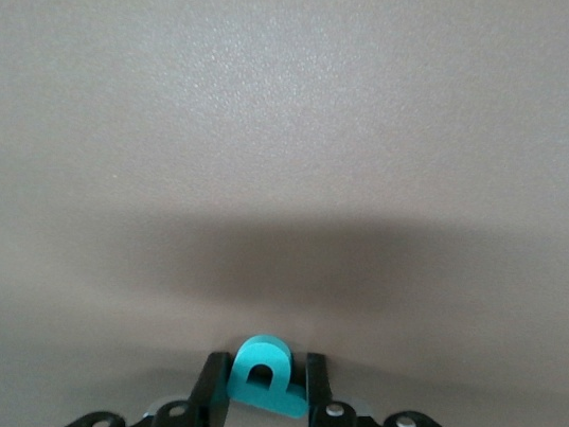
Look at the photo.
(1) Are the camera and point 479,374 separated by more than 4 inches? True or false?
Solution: true
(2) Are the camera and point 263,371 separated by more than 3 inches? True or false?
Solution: true
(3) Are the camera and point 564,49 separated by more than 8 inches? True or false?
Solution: false
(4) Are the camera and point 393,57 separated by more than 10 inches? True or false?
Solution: false
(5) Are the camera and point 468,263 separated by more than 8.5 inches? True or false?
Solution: false
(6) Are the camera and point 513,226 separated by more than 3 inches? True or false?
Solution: true
